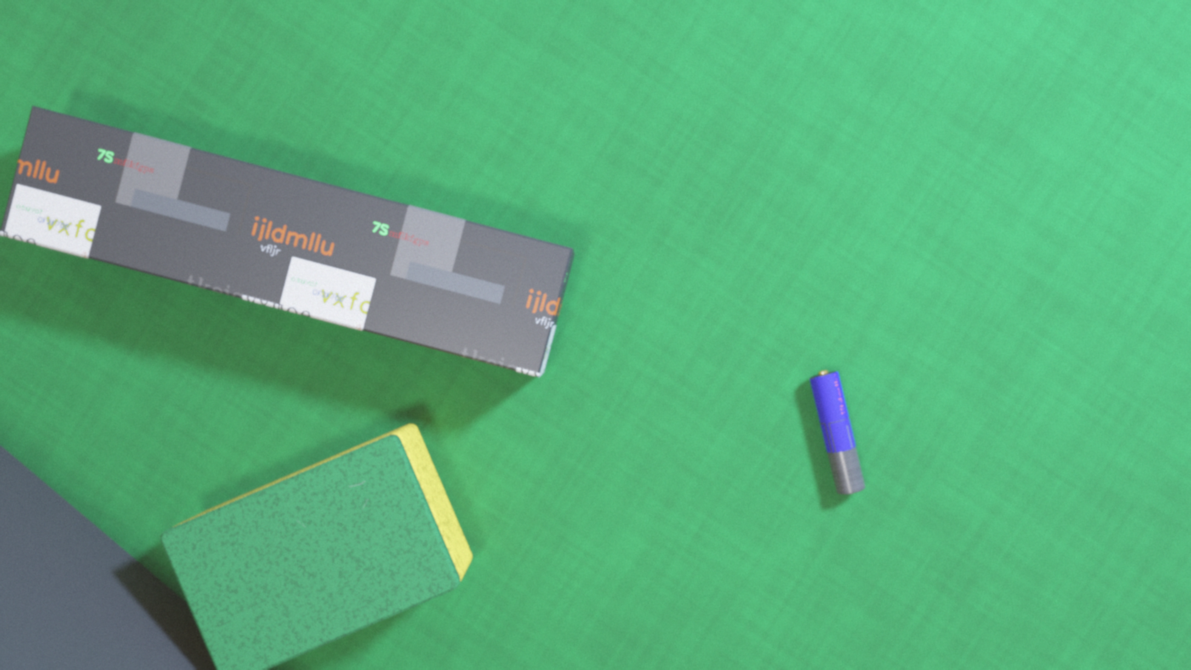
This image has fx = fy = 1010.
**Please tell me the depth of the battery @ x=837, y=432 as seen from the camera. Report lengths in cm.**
36.6 cm.

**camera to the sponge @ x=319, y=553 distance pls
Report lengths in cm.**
33.7 cm.

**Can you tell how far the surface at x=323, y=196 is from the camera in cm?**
34.0 cm.

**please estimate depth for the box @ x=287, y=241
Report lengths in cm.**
34.1 cm.

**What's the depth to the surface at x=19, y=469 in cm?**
37.1 cm.

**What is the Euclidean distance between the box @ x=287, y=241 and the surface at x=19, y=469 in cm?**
13.8 cm.

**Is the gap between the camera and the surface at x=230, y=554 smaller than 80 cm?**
Yes.

